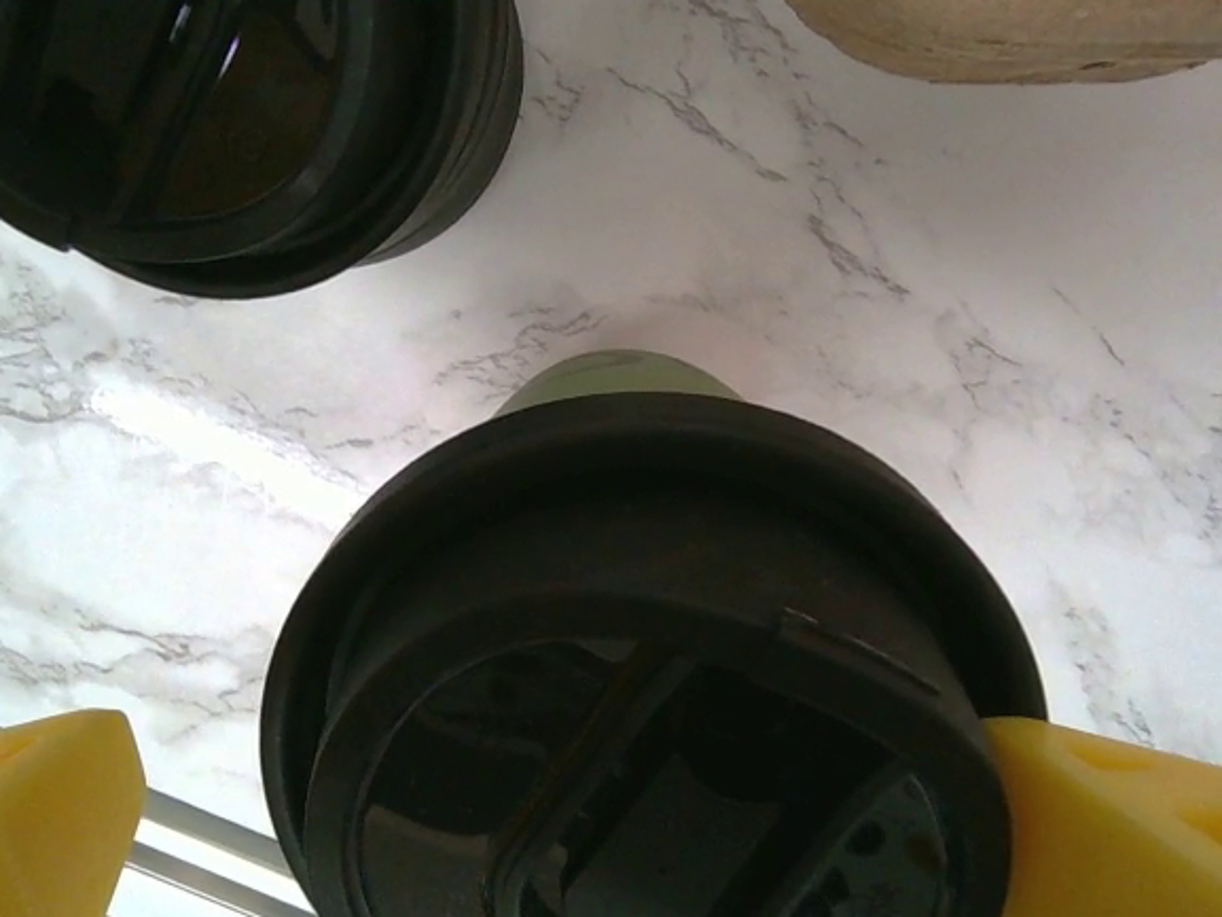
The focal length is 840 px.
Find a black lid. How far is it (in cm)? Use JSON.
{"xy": [644, 666], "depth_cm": 7.9}
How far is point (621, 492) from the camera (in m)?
0.091
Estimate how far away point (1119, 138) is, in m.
0.184
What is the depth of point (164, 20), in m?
0.107
